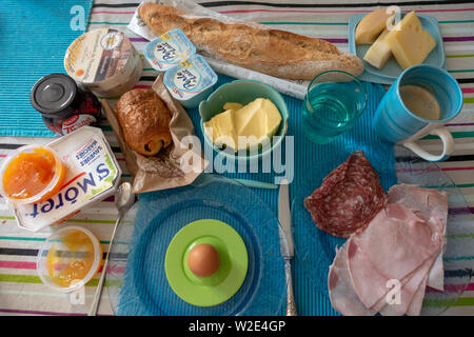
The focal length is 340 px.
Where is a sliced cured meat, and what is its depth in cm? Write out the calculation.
Pixel: (392, 255)
Opposite edges: (347, 314), (441, 192)
Span in the image = sqrt((441 - 347)^2 + (314 - 192)^2) = 154 px
Real span: about 19.6 cm
Distance = focal length * real span / span in the image = 340 * 19.6 / 154 = 43.3 cm
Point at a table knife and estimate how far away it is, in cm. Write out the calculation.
Pixel: (287, 243)
Opposite edges: (283, 180), (291, 315)
Span in the image = sqrt((291 - 283)^2 + (315 - 180)^2) = 135 px
Real span: about 17.9 cm
Distance = focal length * real span / span in the image = 340 * 17.9 / 135 = 45.1 cm
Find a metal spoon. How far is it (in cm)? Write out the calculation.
Pixel: (122, 209)
Opposite edges: (92, 315), (129, 182)
Span in the image = sqrt((129 - 92)^2 + (315 - 182)^2) = 138 px
Real span: about 19.8 cm
Distance = focal length * real span / span in the image = 340 * 19.8 / 138 = 48.8 cm
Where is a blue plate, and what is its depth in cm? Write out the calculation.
Pixel: (161, 228)
Opposite edges: (109, 261), (279, 240)
Span in the image = sqrt((279 - 109)^2 + (261 - 240)^2) = 171 px
Real span: about 23.3 cm
Distance = focal length * real span / span in the image = 340 * 23.3 / 171 = 46.3 cm
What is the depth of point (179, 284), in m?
0.435
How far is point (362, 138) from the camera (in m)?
0.517
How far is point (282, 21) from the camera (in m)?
0.612
